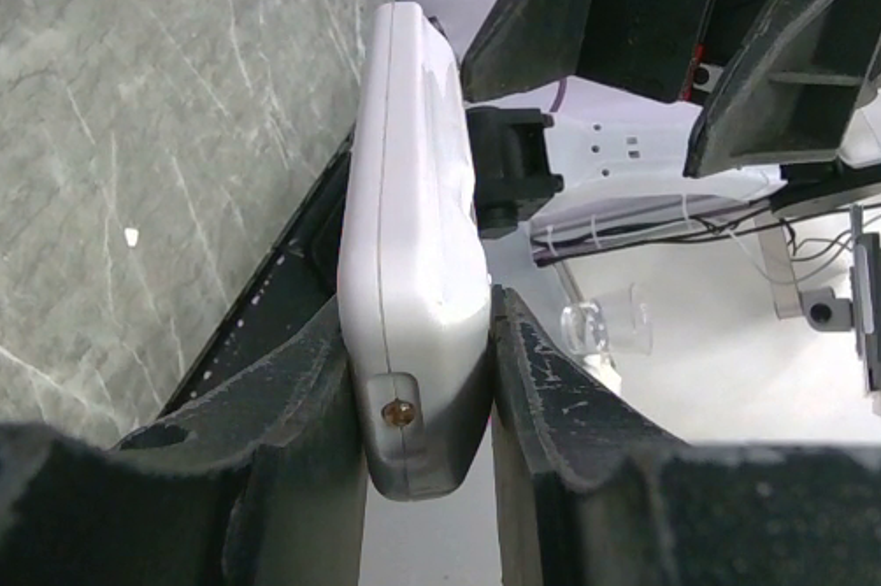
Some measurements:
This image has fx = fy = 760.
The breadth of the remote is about two centimetres.
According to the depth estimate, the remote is eleven centimetres from the camera.
